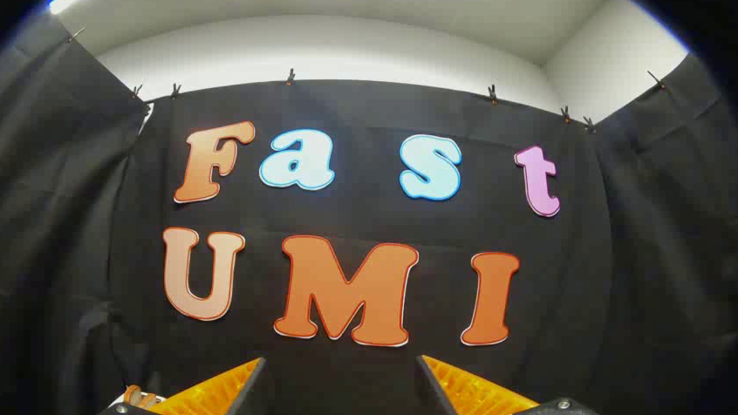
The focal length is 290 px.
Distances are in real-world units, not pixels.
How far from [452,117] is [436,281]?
577 millimetres

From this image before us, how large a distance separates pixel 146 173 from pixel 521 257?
1216 mm

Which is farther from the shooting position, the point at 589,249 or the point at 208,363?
the point at 589,249

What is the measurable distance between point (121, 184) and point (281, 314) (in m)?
0.766

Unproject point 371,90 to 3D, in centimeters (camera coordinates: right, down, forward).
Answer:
(1.5, -44.8, 87.5)

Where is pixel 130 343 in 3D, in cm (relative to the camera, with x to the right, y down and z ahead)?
(-78.7, 48.5, 58.5)

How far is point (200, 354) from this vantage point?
0.607 m

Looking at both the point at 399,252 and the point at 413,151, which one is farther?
the point at 413,151

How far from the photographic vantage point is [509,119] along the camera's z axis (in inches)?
33.99

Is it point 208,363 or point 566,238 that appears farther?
point 566,238

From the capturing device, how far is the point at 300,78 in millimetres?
935

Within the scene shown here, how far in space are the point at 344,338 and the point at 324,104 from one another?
0.787 metres

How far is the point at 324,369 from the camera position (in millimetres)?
610

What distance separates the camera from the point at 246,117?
32.95 inches

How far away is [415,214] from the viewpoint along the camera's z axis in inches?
29.19

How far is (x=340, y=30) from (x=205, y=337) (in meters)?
1.477

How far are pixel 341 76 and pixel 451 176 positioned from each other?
0.584 meters

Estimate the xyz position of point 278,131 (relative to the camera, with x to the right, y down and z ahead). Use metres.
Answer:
(-0.268, -0.275, 0.818)

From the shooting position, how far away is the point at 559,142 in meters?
0.849

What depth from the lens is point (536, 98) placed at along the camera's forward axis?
1000 millimetres

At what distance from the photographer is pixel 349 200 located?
750 mm
